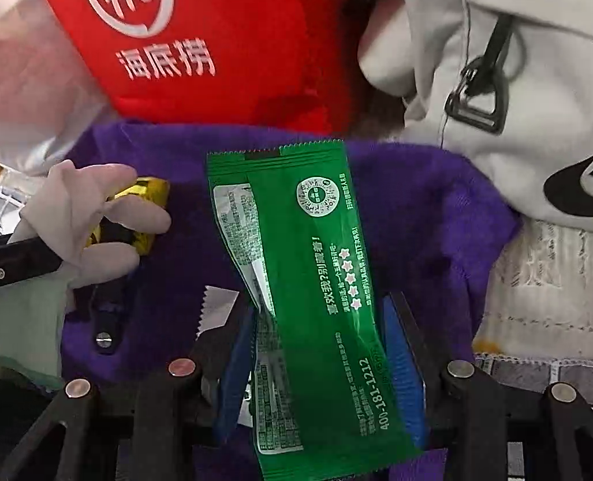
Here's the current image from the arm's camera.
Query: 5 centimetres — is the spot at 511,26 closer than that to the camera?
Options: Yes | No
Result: No
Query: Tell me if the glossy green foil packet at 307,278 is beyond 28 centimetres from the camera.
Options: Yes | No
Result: No
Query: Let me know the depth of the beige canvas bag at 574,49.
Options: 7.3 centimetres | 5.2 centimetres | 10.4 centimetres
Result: 10.4 centimetres
